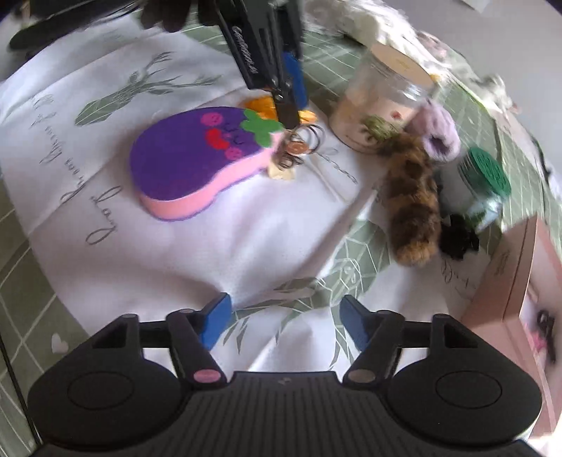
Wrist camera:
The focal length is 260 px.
camera range to the eggplant sponge located at (197,158) - 14.9 centimetres.
the spot at pixel (490,319) range from camera - 15.7 centimetres.
estimated 3D distance, the spot at pixel (210,224) to the eggplant sponge located at (197,158) - 4.6 centimetres.
the spot at pixel (210,224) depth (from camera) - 17.3 centimetres.
nearer the camera, the white cloth located at (158,253) or the spot at pixel (324,64) - The white cloth located at (158,253).
distance from the white cloth located at (158,253) to the spot at pixel (191,442) - 14.0 centimetres.
